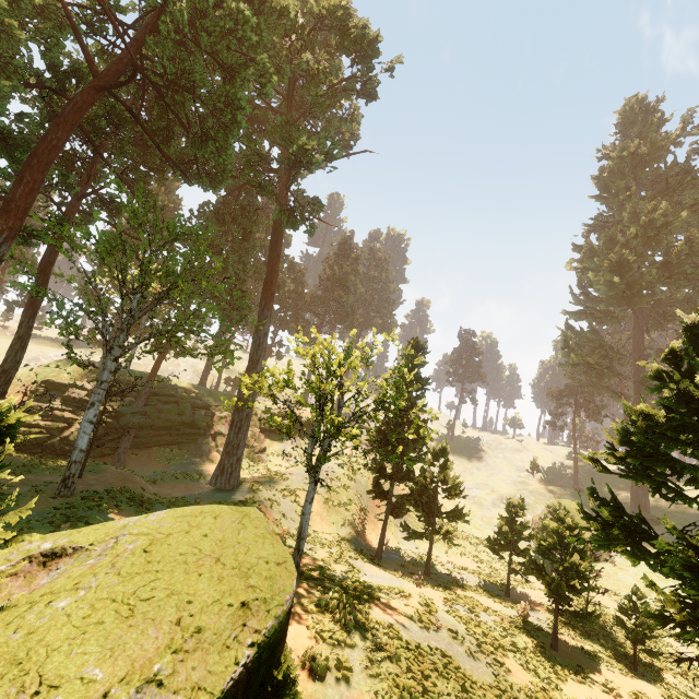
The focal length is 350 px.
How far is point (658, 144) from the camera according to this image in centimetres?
5262

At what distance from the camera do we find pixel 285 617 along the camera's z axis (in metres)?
5.26

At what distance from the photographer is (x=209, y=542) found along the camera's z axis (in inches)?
243

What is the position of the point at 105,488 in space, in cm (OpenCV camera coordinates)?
(-1421, 811, 2034)

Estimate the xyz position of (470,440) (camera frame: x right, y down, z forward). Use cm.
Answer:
(2510, 1897, 7269)

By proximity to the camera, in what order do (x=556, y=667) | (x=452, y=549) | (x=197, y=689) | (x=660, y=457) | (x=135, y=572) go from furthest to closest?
(x=452, y=549) > (x=556, y=667) > (x=660, y=457) > (x=135, y=572) > (x=197, y=689)

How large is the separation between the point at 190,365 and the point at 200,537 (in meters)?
61.5

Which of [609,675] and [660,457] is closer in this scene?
[660,457]

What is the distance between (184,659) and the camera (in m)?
4.02

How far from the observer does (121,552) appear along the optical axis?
19.9ft

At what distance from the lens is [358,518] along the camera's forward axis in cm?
2812

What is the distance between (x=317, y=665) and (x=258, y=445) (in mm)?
28997

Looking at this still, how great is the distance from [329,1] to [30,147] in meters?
21.2

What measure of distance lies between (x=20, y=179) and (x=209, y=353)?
36.2 ft

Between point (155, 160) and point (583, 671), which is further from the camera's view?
point (155, 160)

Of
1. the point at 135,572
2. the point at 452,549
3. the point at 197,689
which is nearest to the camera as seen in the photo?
the point at 197,689

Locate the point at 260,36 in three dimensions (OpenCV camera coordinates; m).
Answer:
(-5.31, -18.66, 20.84)

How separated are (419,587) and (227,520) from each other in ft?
55.1

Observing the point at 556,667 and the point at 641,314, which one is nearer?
the point at 556,667

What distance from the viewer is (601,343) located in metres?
51.3

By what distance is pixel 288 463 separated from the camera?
36312 mm

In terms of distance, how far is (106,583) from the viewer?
5062 mm

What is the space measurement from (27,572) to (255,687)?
476cm
